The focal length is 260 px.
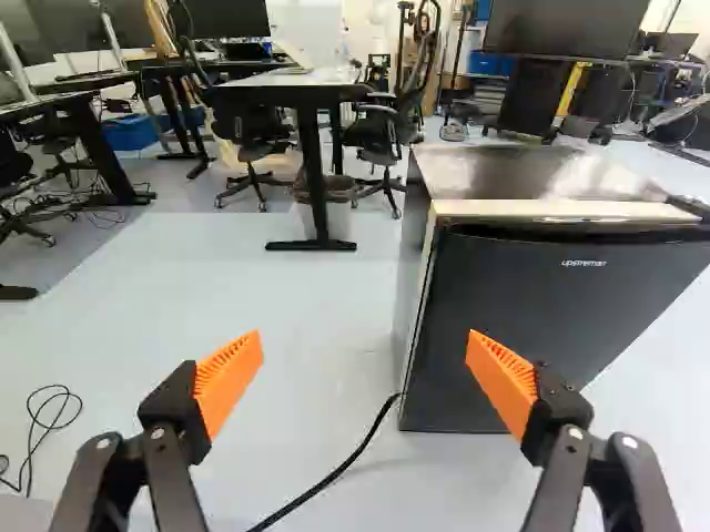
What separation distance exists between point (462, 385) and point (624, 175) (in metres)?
0.586

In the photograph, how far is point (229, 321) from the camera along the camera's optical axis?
124.5cm

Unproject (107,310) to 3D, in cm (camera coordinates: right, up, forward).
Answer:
(-130.0, -16.2, 130.1)

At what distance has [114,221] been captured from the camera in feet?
6.574

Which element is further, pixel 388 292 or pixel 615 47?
pixel 615 47

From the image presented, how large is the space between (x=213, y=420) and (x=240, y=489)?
0.903m

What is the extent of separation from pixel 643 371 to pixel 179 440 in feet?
5.041

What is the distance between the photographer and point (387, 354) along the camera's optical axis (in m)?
1.113

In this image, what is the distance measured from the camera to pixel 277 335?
118.6cm

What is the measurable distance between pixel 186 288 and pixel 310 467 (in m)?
1.125

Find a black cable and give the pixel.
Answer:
(350, 460)

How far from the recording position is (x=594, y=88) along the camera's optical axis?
128.38 inches

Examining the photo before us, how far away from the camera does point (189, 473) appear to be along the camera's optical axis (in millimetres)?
89

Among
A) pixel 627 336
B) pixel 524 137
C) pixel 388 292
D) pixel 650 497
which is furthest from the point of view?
pixel 524 137

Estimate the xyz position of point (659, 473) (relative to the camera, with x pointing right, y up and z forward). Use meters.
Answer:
(0.102, -0.068, 0.086)

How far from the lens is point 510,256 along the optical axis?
414 mm

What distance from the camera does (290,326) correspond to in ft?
4.015

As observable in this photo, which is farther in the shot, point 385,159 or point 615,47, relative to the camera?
point 615,47
